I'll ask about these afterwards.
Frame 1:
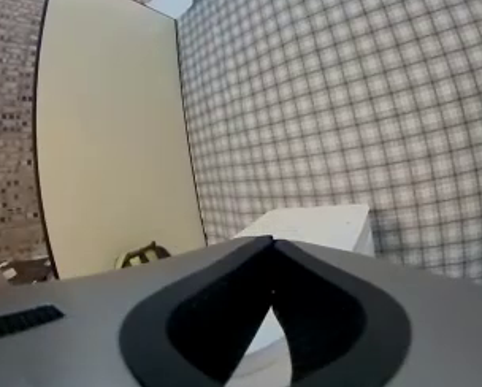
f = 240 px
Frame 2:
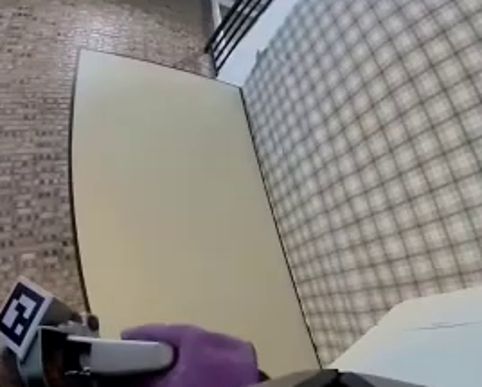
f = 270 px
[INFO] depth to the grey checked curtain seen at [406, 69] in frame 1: 0.628 meters
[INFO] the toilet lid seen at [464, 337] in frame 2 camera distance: 0.291 meters
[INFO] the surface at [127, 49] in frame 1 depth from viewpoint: 1.123 meters
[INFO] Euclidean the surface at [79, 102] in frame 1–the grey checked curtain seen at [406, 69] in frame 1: 1.372 meters
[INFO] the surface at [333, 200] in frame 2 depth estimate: 0.977 meters
